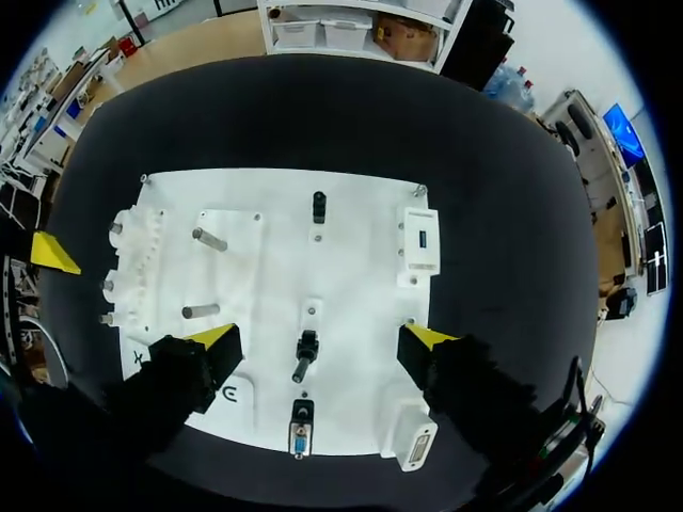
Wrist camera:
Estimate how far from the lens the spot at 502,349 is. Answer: about 16.6 centimetres
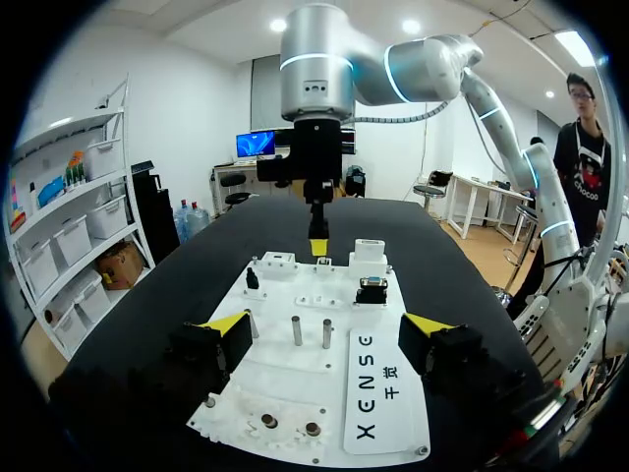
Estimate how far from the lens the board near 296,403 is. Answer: about 13.7 centimetres
